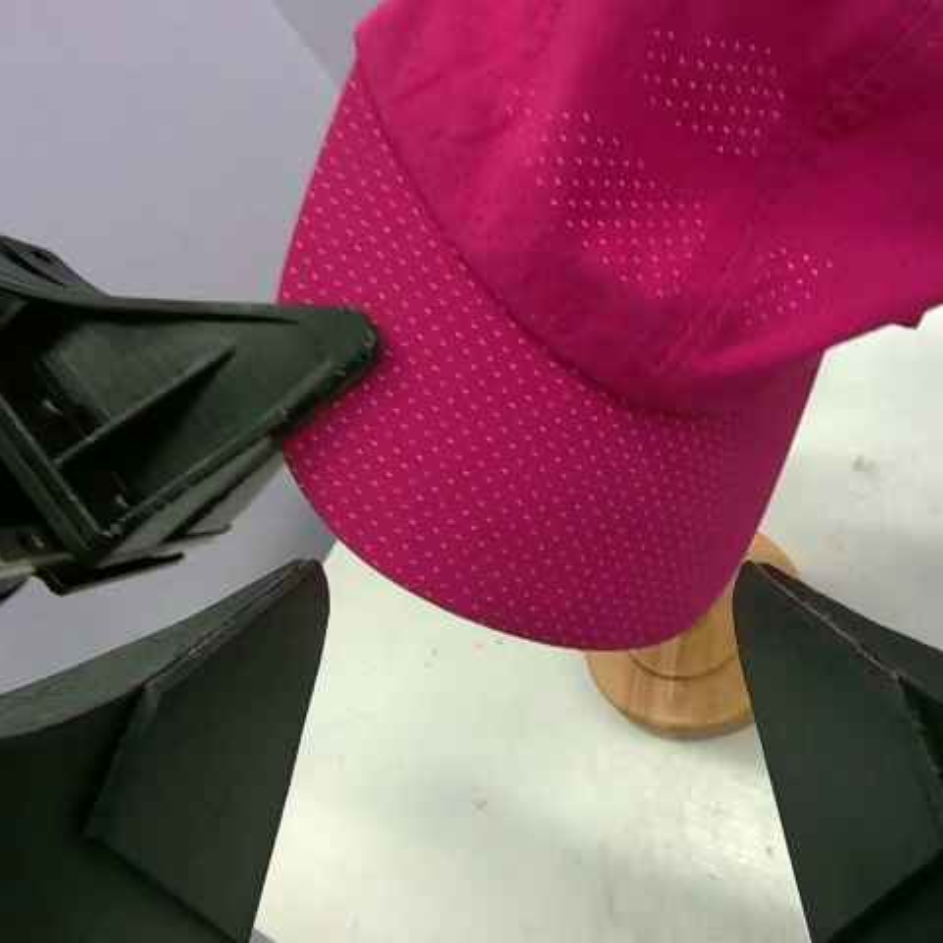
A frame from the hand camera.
Ranking the objects by how close they appear to the image's bottom edge, closest first, does the brim at pixel (562, 515) rank above the pink cap at pixel (606, 217)?
yes
If the gripper is at the image centre, which way, right or left, must it move in the image to reach the wooden hat stand at pixel (680, 686)?
right
